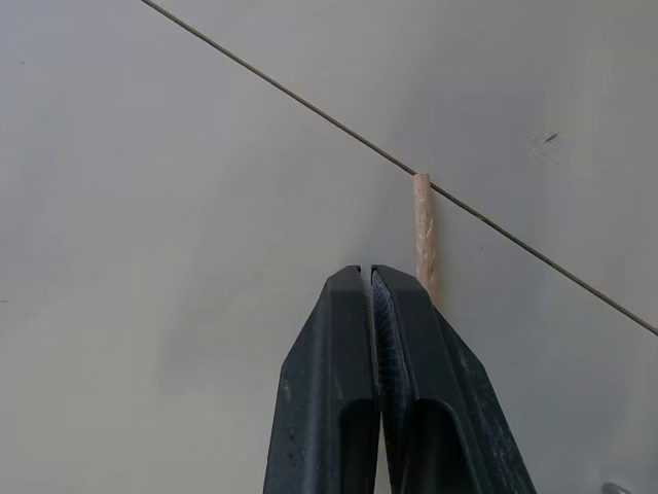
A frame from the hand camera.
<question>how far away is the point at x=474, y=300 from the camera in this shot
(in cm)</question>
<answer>11.3 cm</answer>
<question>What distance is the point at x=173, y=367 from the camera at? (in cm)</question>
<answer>10.0 cm</answer>
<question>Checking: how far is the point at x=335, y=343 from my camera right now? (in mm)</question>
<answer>67 mm</answer>
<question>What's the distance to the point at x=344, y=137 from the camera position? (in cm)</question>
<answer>12.2 cm</answer>
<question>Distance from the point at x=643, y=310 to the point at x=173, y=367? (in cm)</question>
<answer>13.7 cm</answer>
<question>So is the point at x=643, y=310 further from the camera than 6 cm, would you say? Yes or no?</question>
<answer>yes</answer>
